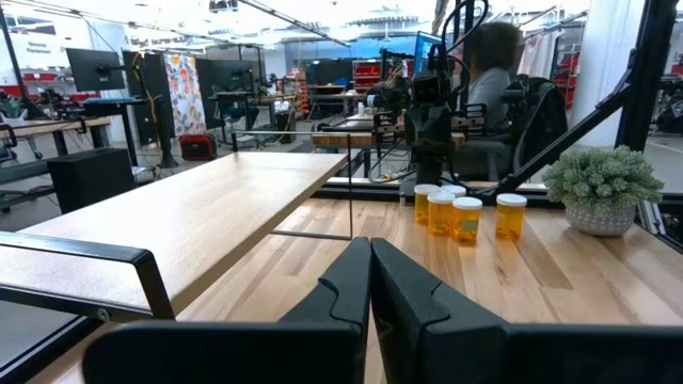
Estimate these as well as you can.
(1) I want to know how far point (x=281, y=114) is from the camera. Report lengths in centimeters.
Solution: 519.2 centimeters
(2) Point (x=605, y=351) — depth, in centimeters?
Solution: 3.5 centimeters
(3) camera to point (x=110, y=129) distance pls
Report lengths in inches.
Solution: 150.8 inches
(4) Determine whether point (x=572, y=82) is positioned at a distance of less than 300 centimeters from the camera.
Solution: no
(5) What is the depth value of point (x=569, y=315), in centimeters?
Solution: 38.6 centimeters
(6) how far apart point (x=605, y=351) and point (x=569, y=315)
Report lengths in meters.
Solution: 0.435 meters
